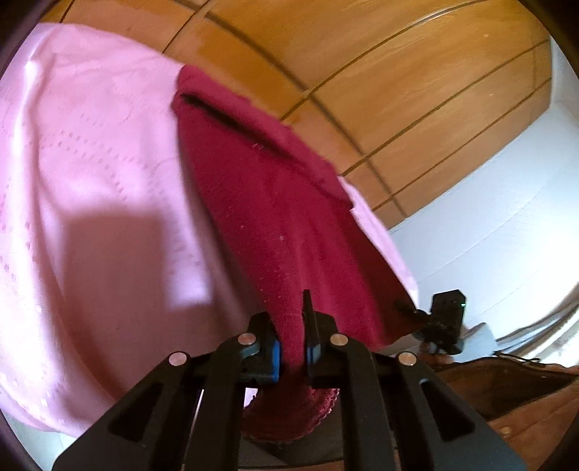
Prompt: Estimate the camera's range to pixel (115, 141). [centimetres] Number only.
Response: 13.4

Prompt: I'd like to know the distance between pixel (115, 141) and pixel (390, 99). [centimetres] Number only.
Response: 76.1

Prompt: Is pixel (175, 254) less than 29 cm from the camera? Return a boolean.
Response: true

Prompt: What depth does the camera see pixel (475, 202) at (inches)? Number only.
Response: 41.2

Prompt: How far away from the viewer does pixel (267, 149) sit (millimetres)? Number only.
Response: 319

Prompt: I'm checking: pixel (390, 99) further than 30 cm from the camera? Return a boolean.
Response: true

